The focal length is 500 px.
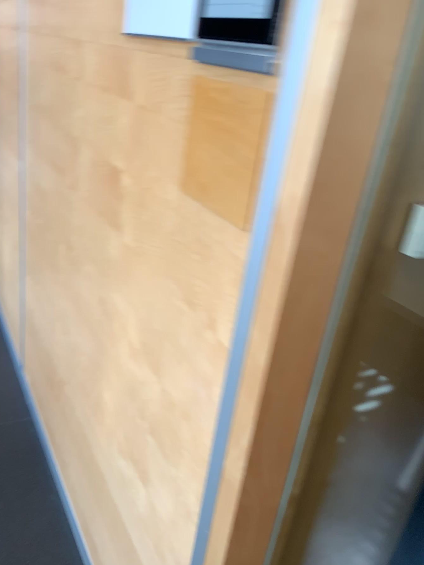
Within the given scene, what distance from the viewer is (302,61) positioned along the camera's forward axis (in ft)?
1.92

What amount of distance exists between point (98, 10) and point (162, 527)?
3.94 feet

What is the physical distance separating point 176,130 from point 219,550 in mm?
719

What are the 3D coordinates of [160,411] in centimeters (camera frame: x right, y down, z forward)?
(-11, 26, 102)

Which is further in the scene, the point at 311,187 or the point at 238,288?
the point at 238,288

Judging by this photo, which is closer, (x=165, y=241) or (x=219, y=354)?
(x=219, y=354)

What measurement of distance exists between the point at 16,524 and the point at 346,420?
1369mm

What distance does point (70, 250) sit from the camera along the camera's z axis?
1.49 m

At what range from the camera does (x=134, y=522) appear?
1215 millimetres

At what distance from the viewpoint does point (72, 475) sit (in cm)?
162

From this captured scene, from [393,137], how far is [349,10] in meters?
0.16

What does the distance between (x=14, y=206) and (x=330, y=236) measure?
6.84ft

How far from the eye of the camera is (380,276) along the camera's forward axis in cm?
78

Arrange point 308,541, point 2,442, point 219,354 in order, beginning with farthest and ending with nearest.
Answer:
point 2,442 → point 308,541 → point 219,354

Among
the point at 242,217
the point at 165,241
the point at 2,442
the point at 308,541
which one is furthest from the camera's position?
the point at 2,442

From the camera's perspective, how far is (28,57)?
1.71 m

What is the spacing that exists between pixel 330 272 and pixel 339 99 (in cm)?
21

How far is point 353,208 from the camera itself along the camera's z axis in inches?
24.7

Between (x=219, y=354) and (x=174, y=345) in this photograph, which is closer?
(x=219, y=354)

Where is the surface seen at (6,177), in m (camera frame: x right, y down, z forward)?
(-0.97, -0.50, 2.35)

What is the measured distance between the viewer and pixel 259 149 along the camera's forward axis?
2.18 ft

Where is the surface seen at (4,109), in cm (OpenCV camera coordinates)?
(-95, -79, 226)

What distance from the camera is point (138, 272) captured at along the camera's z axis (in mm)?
1061
